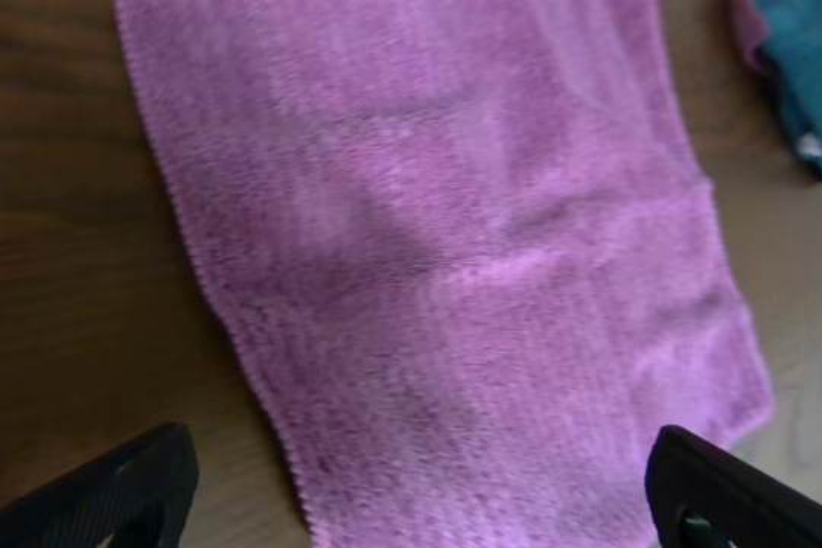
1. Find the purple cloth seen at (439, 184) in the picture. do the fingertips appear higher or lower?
lower
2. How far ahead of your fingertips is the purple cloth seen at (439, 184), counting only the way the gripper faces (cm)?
12.2cm
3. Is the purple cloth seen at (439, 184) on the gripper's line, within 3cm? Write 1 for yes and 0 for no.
1
